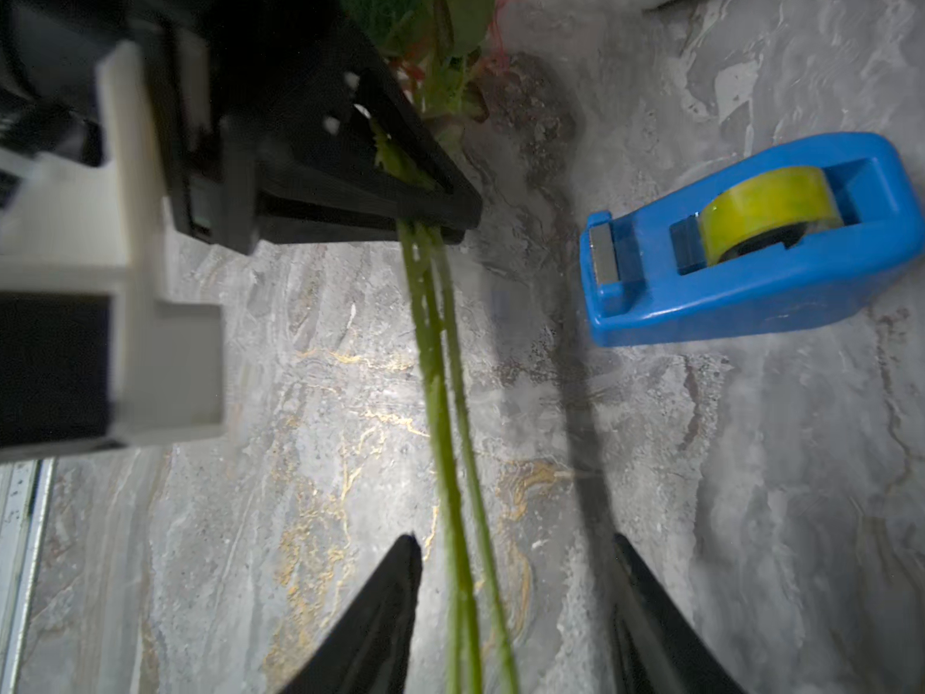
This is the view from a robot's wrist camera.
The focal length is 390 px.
* **forward gap from the gripper tips along the approach axis to the yellowish roll at pixel x=783, y=200 (centimeters):** 7.4
